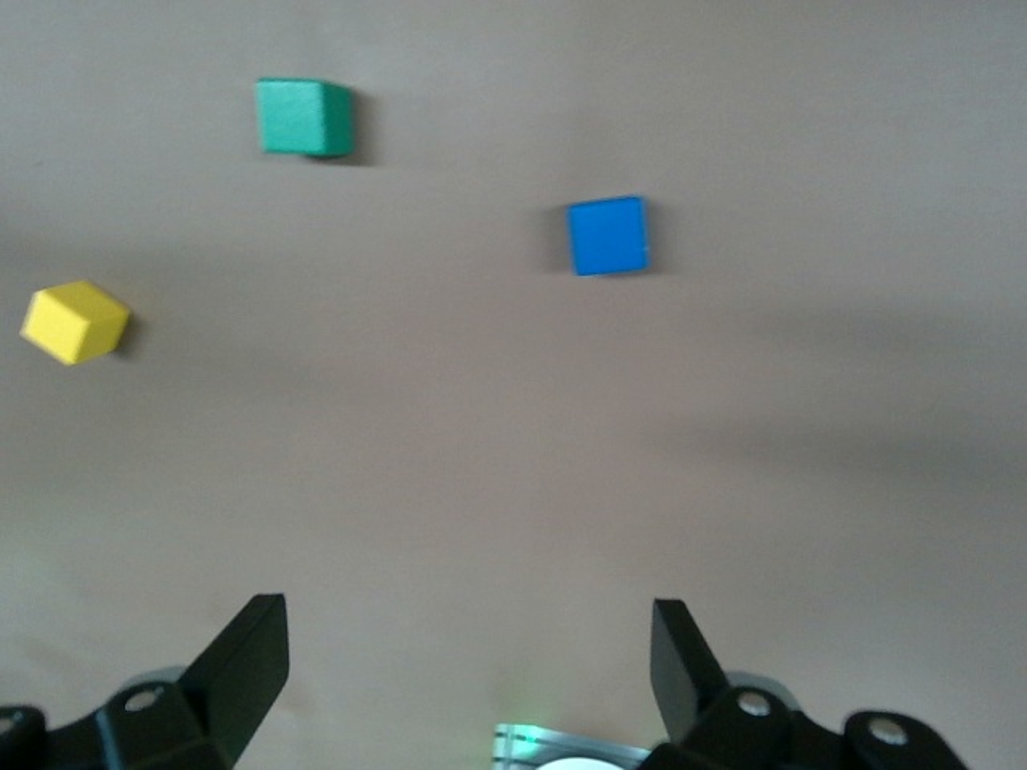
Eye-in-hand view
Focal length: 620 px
**the matte blue cube near (x=607, y=228), width
I need it in centimetres. Return JSON.**
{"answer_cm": 5.2}

